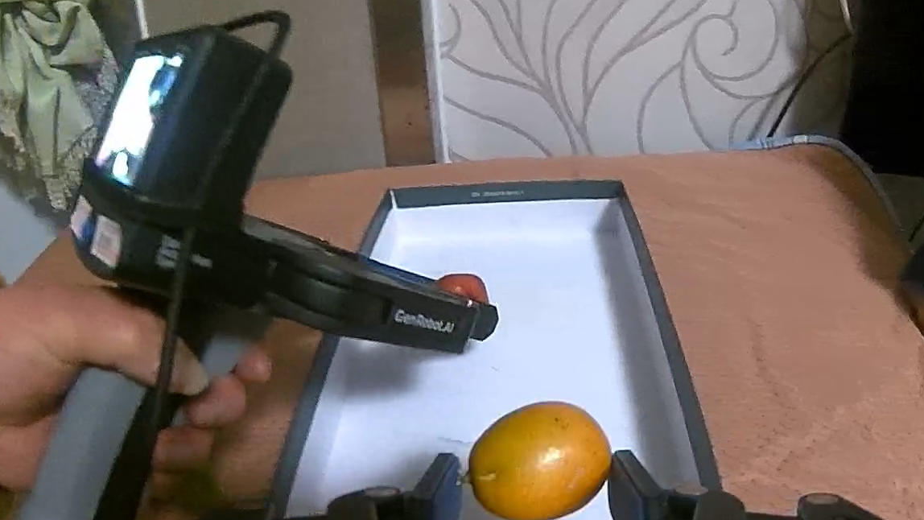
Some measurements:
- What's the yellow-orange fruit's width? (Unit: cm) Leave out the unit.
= 3
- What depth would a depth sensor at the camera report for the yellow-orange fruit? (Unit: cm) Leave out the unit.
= 14
